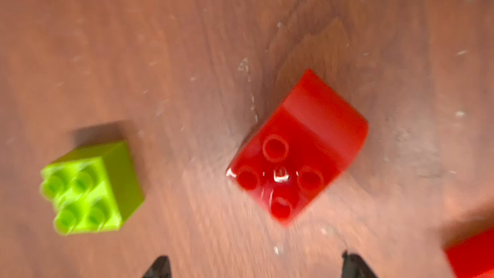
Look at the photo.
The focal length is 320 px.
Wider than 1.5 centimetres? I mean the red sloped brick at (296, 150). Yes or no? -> Yes.
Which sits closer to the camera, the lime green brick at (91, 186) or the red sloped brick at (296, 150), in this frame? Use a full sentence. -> Out of the lime green brick at (91, 186) and the red sloped brick at (296, 150), closest to the camera is the red sloped brick.
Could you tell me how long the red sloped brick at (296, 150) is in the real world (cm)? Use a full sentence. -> Judging from the image, the red sloped brick at (296, 150) is about 4.8 centimetres long.
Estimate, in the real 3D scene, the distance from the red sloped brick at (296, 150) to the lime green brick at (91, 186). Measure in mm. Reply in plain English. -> Straight-line distance, the red sloped brick at (296, 150) to the lime green brick at (91, 186): 91 millimetres.
